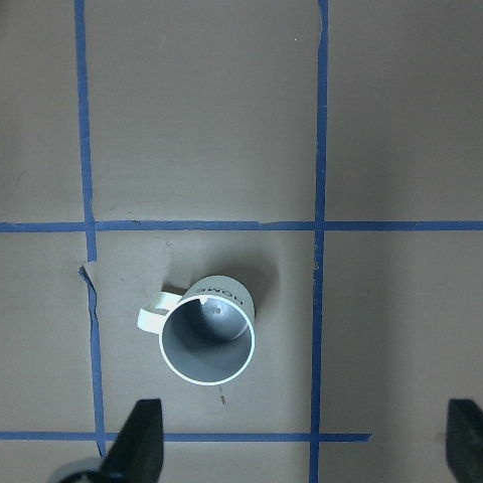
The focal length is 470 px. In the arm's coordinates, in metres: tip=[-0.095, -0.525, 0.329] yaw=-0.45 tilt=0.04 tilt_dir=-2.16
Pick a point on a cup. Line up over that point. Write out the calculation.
Cup: at (203, 326)
Spot straight below the gripper: (278, 251)
Gap right in the image ≈ -0.082 m
Gap up in the image ≈ -0.082 m
Image right, in the arm's axes = (cos(yaw), sin(yaw)) = (cos(-0.45), sin(-0.45)) = (0.900, -0.435)
Image up, in the arm's axes = (-sin(yaw), cos(yaw)) = (0.435, 0.900)
Move = gap right × image right + gap up × image up = -0.082 × (0.900, -0.435) + (-0.082) × (0.435, 0.900) = (-0.109, -0.038) m
New position = tip + move = (-0.095, -0.525) + (-0.109, -0.038) = (-0.204, -0.563) m
Length of the move = √((-0.109)² + (-0.038)²) = 0.115 m
Lined up to begin with (within 0.02 m)? 0.115 ≥ 0.02, so no
